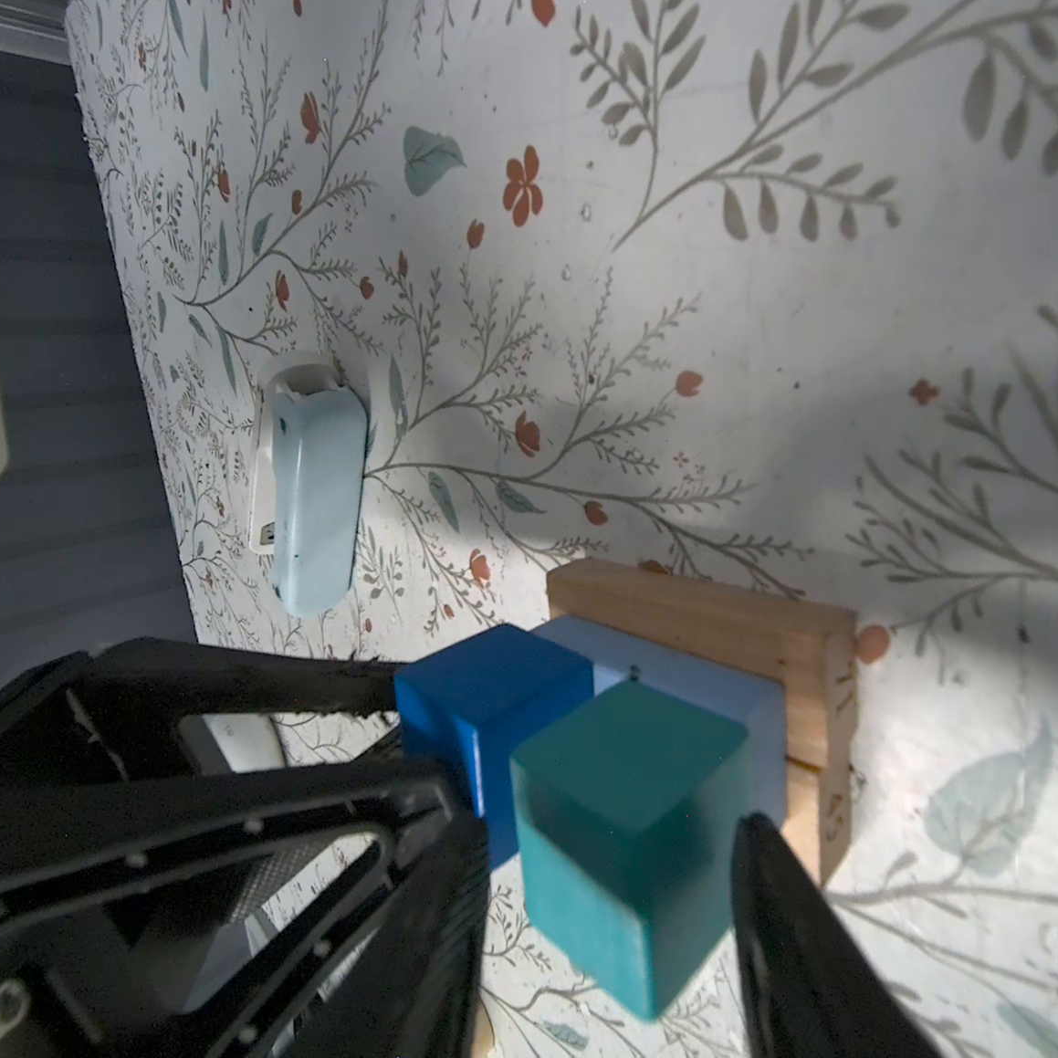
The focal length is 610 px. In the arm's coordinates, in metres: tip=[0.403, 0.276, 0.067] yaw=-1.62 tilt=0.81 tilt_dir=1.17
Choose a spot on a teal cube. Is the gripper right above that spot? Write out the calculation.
Teal cube: pixel (621, 817)
Spot straight below the gripper: (605, 847)
Offset right in the image ≈ 0.006 m
Offset up in the image ≈ 0.010 m
Image right, in the arm's axes = (cos(yaw), sin(yaw)) = (cos(-1.62), sin(-1.62)) = (-0.049, -0.999)
Image up, in the arm's axes = (-sin(yaw), cos(yaw)) = (0.999, -0.049)
Move = offset right × image right + offset up × image up = 0.006 × (-0.049, -0.999) + 0.010 × (0.999, -0.049) = (0.010, -0.006) m
Goal = tip + move = (0.403, 0.276) + (0.010, -0.006) = (0.413, 0.270) m
Length of the move = √(0.010² + (-0.006)²) = 0.012 m
Lined up (within 0.02 m)? 0.012 < 0.02, so yes
